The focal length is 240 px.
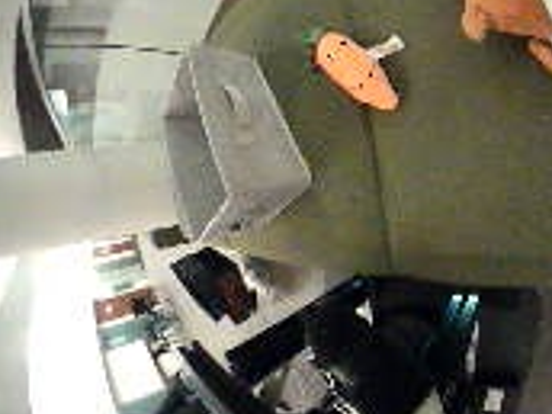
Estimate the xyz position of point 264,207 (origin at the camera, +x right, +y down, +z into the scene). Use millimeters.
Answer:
(-21, 0, 445)

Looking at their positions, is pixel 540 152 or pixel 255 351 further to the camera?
pixel 255 351

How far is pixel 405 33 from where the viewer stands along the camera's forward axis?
0.250 meters

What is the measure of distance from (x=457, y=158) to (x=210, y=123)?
359 mm

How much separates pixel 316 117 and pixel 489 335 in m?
0.537

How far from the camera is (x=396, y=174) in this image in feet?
1.018

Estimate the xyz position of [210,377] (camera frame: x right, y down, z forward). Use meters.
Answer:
(-0.123, 0.273, 0.355)

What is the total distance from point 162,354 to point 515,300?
6.541 metres

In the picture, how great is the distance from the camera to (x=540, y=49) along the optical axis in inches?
4.08

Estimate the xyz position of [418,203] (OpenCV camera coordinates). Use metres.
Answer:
(0.193, -0.002, 0.291)

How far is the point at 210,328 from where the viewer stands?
3.103 metres

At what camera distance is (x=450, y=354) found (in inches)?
8.94

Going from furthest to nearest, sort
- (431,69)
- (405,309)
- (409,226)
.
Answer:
1. (405,309)
2. (409,226)
3. (431,69)

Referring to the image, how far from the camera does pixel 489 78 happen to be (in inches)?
7.10

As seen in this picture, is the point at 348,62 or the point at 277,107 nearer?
the point at 348,62

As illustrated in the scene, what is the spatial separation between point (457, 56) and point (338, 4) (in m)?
0.240

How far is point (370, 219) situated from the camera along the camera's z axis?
1.185 ft

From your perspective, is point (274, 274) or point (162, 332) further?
point (162, 332)

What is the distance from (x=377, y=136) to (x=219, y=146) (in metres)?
0.235

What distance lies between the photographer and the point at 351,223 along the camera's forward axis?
393 millimetres

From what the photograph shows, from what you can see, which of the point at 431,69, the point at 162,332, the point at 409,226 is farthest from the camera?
the point at 162,332

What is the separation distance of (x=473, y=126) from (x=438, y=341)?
294 millimetres

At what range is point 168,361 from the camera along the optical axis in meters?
4.960
